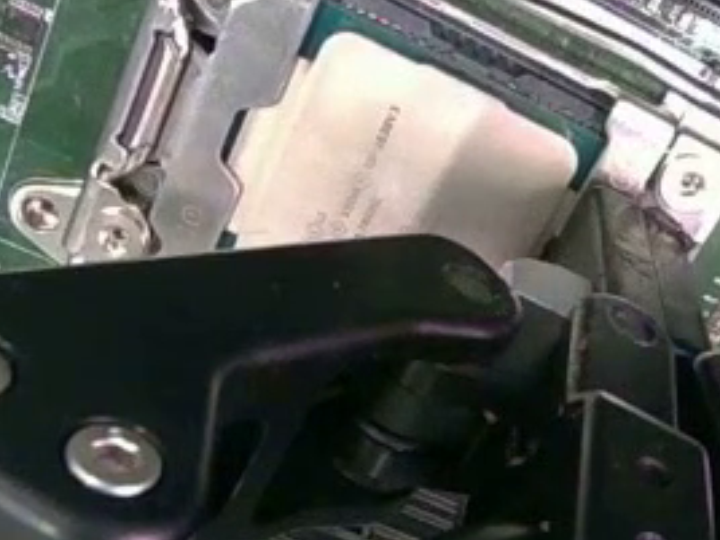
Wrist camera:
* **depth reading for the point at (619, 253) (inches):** 5.6
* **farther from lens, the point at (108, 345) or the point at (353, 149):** point at (353, 149)
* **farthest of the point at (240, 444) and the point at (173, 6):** point at (173, 6)
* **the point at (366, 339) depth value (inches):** 3.8
